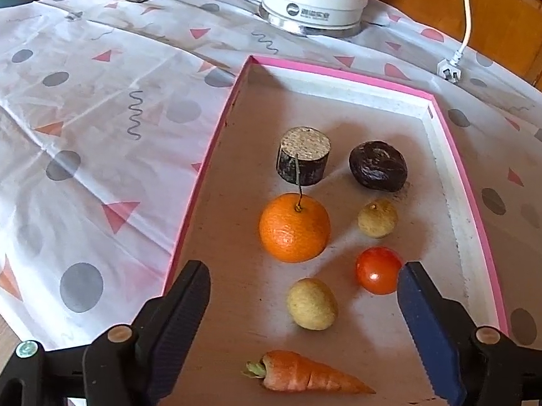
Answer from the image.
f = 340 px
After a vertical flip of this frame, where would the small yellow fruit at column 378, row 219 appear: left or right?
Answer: right
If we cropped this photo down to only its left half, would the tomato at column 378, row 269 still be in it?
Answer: no
